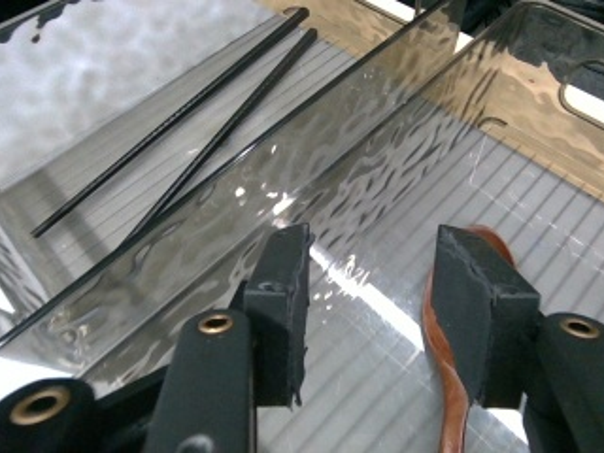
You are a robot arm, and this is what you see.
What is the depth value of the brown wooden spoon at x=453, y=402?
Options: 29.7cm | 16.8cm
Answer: 16.8cm
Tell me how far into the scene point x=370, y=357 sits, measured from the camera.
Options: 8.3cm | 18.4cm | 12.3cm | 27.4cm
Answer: 18.4cm
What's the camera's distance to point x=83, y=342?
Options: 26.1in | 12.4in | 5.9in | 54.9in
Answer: 5.9in
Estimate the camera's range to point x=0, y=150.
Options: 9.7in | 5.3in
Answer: 9.7in
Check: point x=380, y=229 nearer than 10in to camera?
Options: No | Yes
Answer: Yes
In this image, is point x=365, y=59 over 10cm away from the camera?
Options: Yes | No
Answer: Yes
